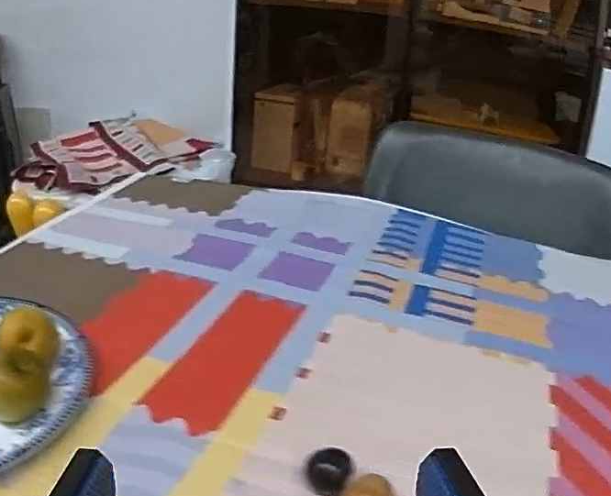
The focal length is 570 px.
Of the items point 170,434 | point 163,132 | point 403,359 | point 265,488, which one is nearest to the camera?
point 265,488

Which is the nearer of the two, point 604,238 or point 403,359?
point 403,359

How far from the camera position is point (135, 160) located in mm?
1494

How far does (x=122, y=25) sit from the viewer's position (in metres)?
1.70

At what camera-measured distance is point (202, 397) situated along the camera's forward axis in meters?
0.37

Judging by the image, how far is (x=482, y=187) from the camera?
0.71m

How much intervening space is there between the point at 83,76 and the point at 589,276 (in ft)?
5.78

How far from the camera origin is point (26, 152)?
1993 millimetres

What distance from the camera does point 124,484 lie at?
0.29 m

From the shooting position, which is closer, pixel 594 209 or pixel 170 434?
pixel 170 434

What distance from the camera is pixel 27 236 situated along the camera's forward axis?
568 millimetres

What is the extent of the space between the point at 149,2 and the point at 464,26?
39.59 inches

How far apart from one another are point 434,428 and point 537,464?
0.07 meters

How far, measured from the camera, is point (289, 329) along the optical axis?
17.77 inches

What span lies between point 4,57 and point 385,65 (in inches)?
59.46

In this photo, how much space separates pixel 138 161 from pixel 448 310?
1191mm

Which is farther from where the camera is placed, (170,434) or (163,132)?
(163,132)

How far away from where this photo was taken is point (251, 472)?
0.31 metres

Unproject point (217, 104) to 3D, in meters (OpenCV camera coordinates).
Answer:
(-0.268, -0.454, 1.722)

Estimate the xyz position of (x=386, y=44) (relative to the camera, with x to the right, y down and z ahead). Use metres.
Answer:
(0.190, -0.471, 1.240)

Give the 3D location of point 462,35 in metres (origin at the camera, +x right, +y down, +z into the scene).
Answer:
(0.375, -0.508, 1.243)

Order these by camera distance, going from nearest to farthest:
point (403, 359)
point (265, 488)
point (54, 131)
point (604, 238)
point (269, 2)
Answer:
point (265, 488)
point (403, 359)
point (604, 238)
point (269, 2)
point (54, 131)

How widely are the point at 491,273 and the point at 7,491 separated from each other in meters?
0.49
